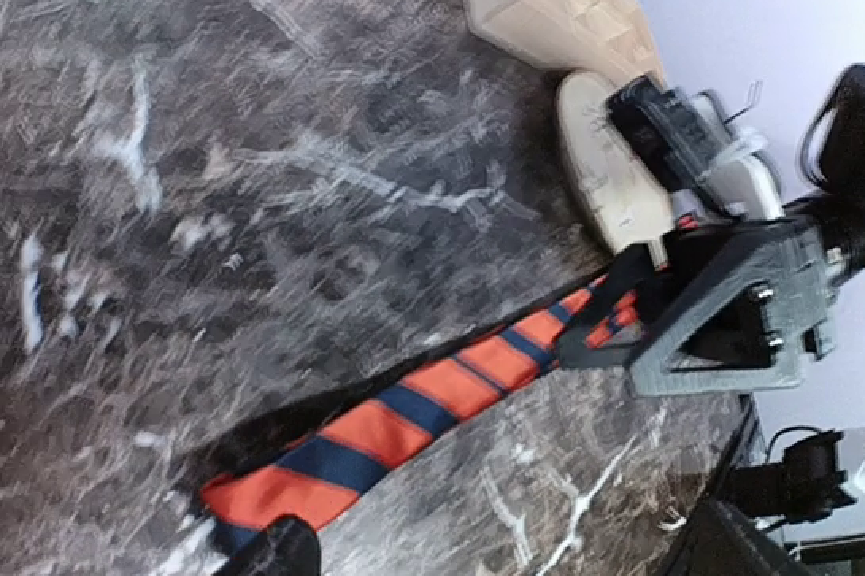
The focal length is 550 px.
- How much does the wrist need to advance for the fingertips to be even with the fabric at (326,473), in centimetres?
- about 7.6 centimetres
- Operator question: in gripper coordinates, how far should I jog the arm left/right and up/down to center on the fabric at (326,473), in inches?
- left by 2.6 inches / down by 2.6 inches
